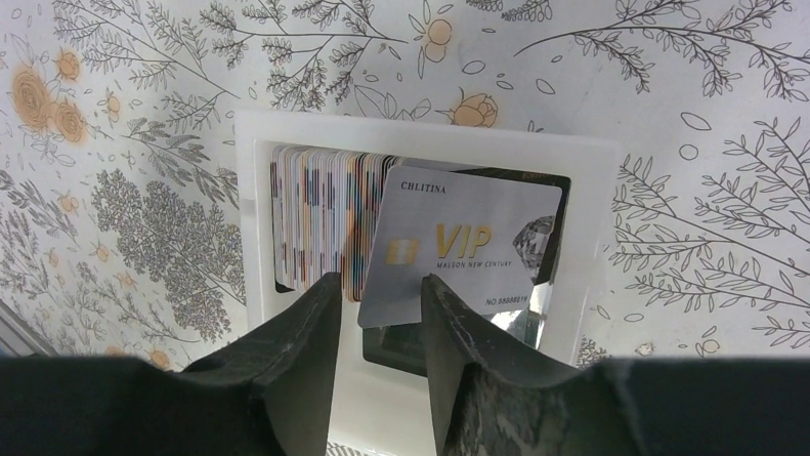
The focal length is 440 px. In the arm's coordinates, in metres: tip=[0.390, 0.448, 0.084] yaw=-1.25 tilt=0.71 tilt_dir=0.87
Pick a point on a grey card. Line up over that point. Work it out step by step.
Grey card: pixel (456, 216)
Going straight down, the gripper lands at: (380, 280)
Error right in the image: about 0.022 m
Error up in the image: about 0.022 m
Image right, in the arm's axes = (cos(yaw), sin(yaw)) = (cos(-1.25), sin(-1.25)) = (0.315, -0.949)
Image up, in the arm's axes = (-sin(yaw), cos(yaw)) = (0.949, 0.315)
Move = error right * image right + error up * image up = 0.022 * (0.315, -0.949) + 0.022 * (0.949, 0.315) = (0.028, -0.014) m
Goal = tip + move = (0.390, 0.448) + (0.028, -0.014) = (0.418, 0.434) m
Distance to move = sqrt(0.028^2 + (-0.014)^2) = 0.031 m
Lined up already (within 0.02 m)? 0.031 >= 0.02, so no
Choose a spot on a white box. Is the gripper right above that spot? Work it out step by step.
White box: pixel (380, 415)
Going straight down, the gripper lands at: (380, 280)
Error right in the image: about -0.023 m
Error up in the image: about -0.098 m
Image right, in the arm's axes = (cos(yaw), sin(yaw)) = (cos(-1.25), sin(-1.25)) = (0.315, -0.949)
Image up, in the arm's axes = (-sin(yaw), cos(yaw)) = (0.949, 0.315)
Move = error right * image right + error up * image up = -0.023 * (0.315, -0.949) + (-0.098) * (0.949, 0.315) = (-0.100, -0.009) m
Goal = tip + move = (0.390, 0.448) + (-0.100, -0.009) = (0.290, 0.439) m
Distance to move = sqrt((-0.100)^2 + (-0.009)^2) = 0.100 m
Lined up (within 0.02 m)? 0.100 >= 0.02, so no
